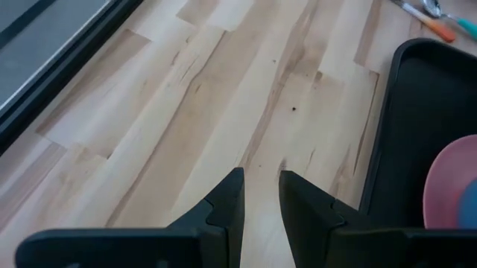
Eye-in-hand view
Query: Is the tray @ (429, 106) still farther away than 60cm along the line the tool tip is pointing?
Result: No.
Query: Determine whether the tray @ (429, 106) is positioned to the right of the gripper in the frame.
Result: Yes.
